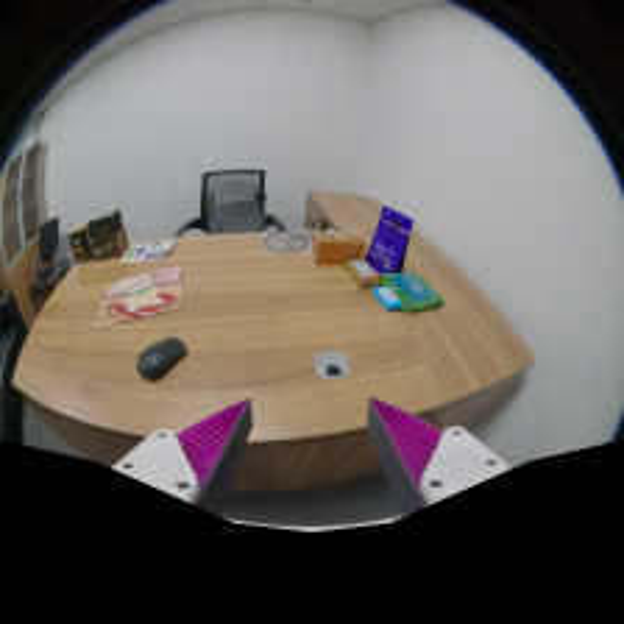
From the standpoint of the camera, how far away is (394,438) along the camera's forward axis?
0.105 meters

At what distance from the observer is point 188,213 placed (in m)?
1.712

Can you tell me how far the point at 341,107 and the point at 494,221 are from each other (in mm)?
1516

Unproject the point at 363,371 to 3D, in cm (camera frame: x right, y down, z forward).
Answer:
(9.6, 11.5, 44.2)

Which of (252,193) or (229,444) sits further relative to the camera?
(252,193)

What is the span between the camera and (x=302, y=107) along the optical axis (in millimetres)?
1354

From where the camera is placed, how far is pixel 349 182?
183.4 centimetres

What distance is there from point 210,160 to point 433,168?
1.558 metres

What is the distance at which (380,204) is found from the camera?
151.0 cm

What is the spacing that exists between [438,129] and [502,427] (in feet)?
4.556

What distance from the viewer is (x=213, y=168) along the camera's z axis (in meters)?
1.541

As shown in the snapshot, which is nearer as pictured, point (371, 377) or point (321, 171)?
point (371, 377)

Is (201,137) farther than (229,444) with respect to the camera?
Yes

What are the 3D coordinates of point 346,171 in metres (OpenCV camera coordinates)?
(0.284, -1.153, 1.768)

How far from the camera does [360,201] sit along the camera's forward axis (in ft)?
4.868

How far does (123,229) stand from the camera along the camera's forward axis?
0.662m

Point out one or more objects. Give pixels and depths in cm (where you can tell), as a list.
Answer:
- pink-and-white sheet (140, 293): 52.4 cm
- office chair (235, 201): 129.4 cm
- wooden table (266, 321): 51.3 cm
- purple stand-up card (388, 235): 68.4 cm
- round cable grommet (335, 363)
- black mouse (162, 357): 37.0 cm

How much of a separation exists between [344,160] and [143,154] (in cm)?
168.0
